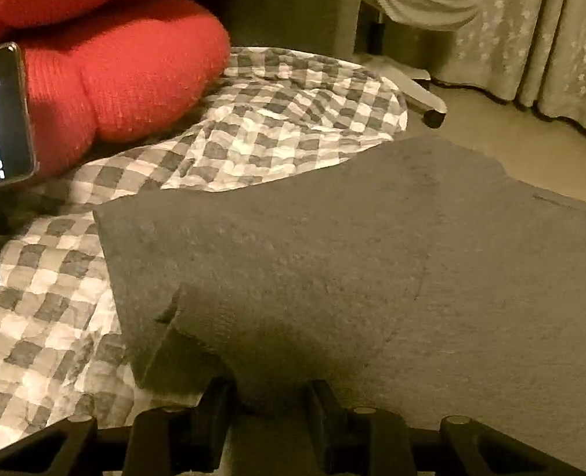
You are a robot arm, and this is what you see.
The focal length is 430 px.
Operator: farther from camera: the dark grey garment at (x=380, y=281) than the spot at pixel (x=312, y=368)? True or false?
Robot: True.
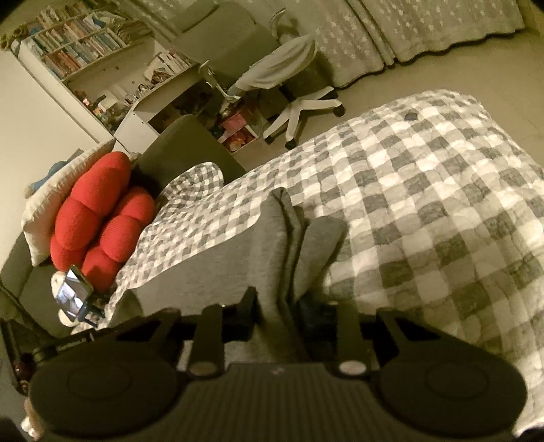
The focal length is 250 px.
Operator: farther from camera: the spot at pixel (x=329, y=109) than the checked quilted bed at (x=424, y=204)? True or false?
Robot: True.
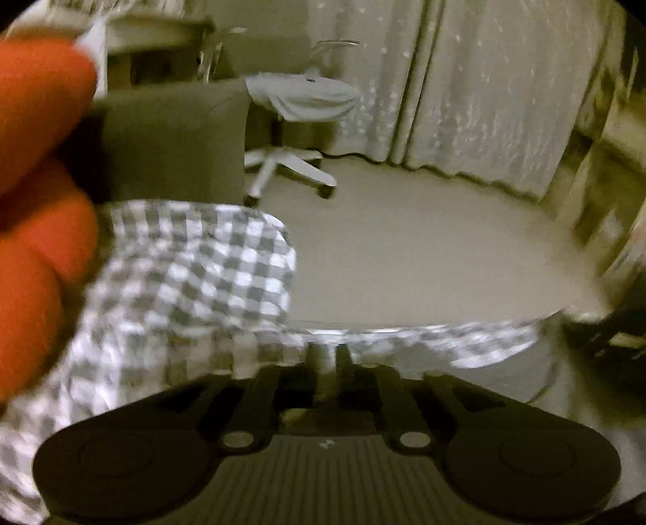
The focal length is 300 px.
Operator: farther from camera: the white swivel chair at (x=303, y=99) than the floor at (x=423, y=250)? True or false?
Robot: False.
